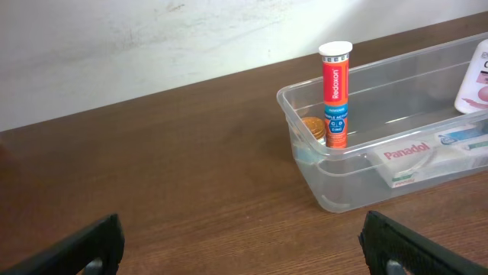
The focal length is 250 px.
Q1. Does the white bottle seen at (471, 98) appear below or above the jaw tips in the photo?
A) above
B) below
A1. A)

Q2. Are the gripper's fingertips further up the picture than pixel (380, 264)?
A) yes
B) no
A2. A)

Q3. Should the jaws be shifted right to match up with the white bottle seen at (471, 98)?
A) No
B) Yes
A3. B)

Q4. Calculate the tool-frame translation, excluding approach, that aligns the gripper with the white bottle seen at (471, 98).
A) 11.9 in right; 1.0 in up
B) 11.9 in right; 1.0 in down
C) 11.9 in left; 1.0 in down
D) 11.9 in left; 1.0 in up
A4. B)

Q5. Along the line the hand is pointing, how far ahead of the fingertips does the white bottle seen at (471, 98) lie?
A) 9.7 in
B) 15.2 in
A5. A)

